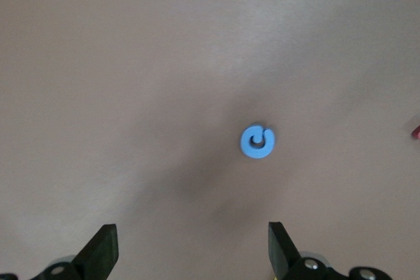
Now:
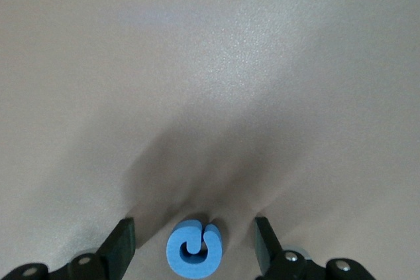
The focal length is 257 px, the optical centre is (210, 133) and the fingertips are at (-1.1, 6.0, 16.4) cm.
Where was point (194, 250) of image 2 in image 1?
[257, 140]
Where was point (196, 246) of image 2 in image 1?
[259, 138]
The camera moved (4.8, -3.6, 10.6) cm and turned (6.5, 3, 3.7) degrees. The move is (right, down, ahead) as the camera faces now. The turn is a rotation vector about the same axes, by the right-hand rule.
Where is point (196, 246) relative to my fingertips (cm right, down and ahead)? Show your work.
In image 1: (259, 138)
Lens distortion: small
Corrected for the turn = (259, 138) rotated by (-6.5, -3, -3.7) degrees = (247, 164)
Parallax in y = 164 − 246 = -82 px
Pixels from centre = 164 − 133 = 31 px
Depth = (focal length × move down − pixels from centre × move ahead) / parallax = (257 × (-3.6) − 31 × 10.6) / (-82) = (-925.2 − 328.6) / (-82) = -1253.8 / (-82) = 15.3 cm
Right of the camera = (x − centre x) × depth / focal length = (196 − 210) × 15.3 / 257 = -0.8 cm
Down from the camera = (y − centre y) × depth / focal length = (246 − 133) × 15.3 / 257 = 6.7 cm
From the fingertips = (right, down, depth) − fingertips = (-0.8, 6.7, 15.3) − (-1.1, 6.0, 16.4) = (0.3, 0.7, -1.1) cm
Is that point where the fingertips would close? yes
